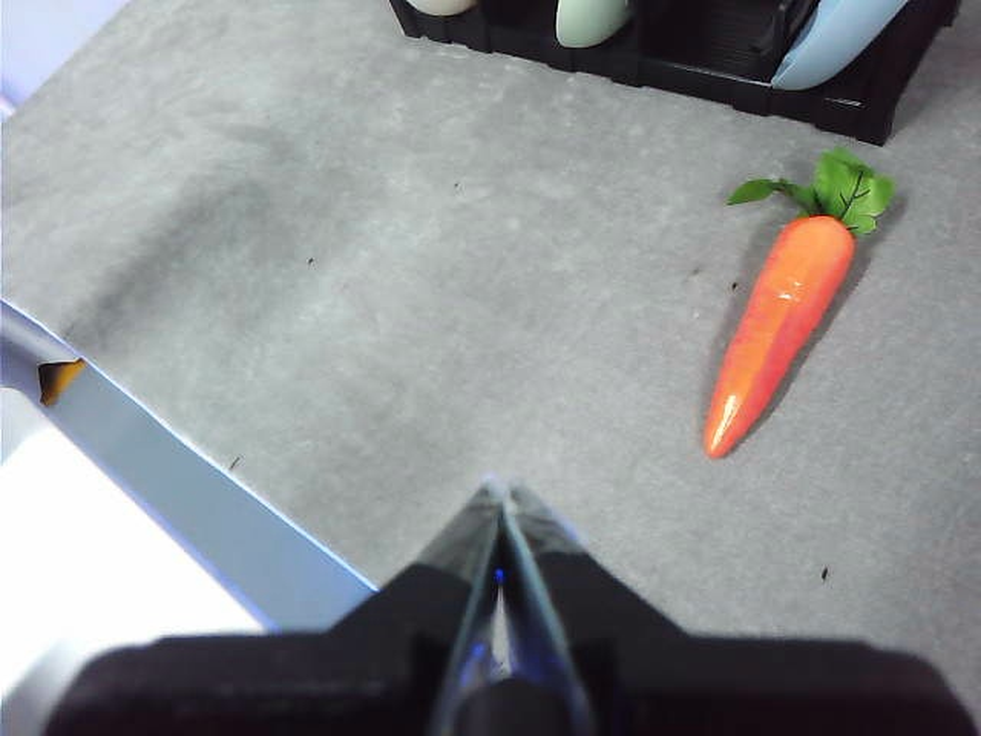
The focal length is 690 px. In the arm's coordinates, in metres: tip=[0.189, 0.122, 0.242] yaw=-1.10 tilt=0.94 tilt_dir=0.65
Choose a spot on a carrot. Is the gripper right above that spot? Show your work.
Carrot: pixel (808, 261)
Spot straight below the gripper: (615, 673)
Error right in the image ≈ 0.118 m
Error up in the image ≈ 0.186 m
Image right, in the arm's axes = (cos(yaw), sin(yaw)) = (cos(-1.10), sin(-1.10)) = (0.454, -0.891)
Image up, in the arm's axes = (-sin(yaw), cos(yaw)) = (0.891, 0.454)
Move = error right * image right + error up * image up = 0.118 * (0.454, -0.891) + 0.186 * (0.891, 0.454) = (0.219, -0.021) m
New position = tip + move = (0.189, 0.122) + (0.219, -0.021) = (0.408, 0.101) m
Distance to move = sqrt(0.219^2 + (-0.021)^2) = 0.220 m
Lined up (within 0.02 m)? 0.220 >= 0.02, so no
